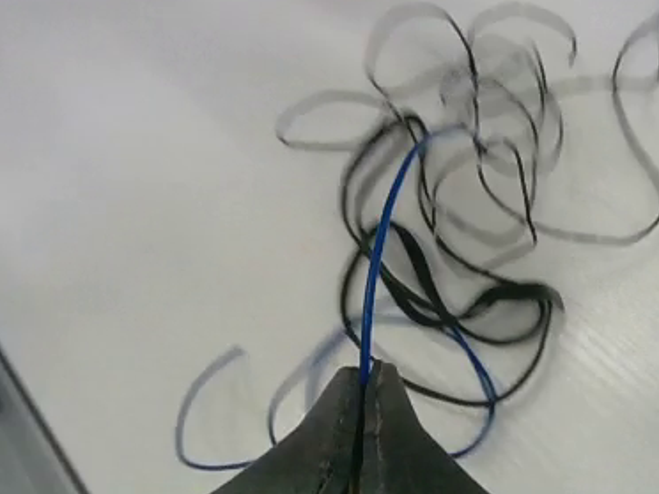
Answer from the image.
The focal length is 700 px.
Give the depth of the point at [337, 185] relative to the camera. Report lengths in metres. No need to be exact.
About 0.32 m
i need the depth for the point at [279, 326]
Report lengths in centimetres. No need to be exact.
About 32 cm
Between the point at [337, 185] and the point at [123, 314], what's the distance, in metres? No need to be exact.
About 0.13 m
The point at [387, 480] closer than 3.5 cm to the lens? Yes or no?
No
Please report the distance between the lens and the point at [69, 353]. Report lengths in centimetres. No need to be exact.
About 36 cm
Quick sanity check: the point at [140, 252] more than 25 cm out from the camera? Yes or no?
Yes
